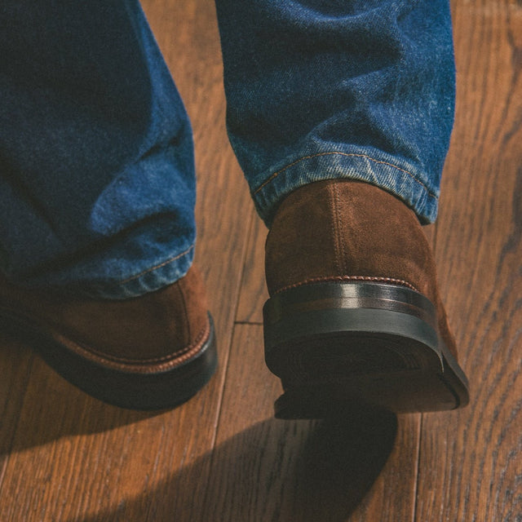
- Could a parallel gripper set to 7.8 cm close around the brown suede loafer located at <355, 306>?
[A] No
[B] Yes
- A
